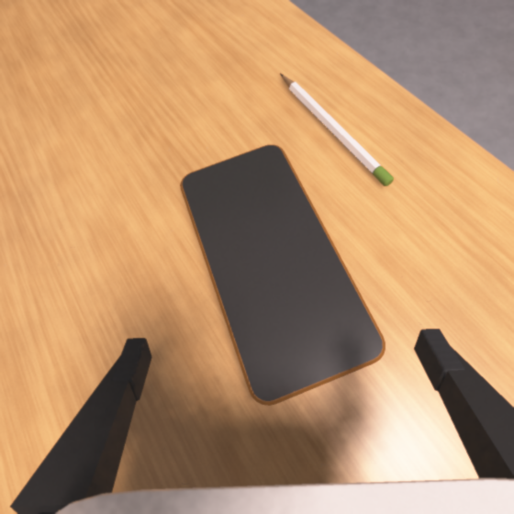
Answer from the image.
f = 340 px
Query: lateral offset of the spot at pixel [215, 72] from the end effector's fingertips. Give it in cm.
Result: The lateral offset of the spot at pixel [215, 72] from the gripper fingertips is 3.9 cm to the left.
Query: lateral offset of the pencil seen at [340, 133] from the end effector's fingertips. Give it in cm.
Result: The lateral offset of the pencil seen at [340, 133] from the gripper fingertips is 5.2 cm to the right.
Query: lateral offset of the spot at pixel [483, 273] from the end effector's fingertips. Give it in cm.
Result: The lateral offset of the spot at pixel [483, 273] from the gripper fingertips is 12.2 cm to the right.
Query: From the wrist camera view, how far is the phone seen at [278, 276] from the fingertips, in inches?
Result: The Euclidean distance from the gripper fingertips to the phone seen at [278, 276] is 3.1 in.
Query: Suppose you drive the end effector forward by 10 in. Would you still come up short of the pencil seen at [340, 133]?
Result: nope
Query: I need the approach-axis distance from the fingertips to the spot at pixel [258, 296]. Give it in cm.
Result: The fingertips would draw even with the spot at pixel [258, 296] after a forward move of 6.3 cm.
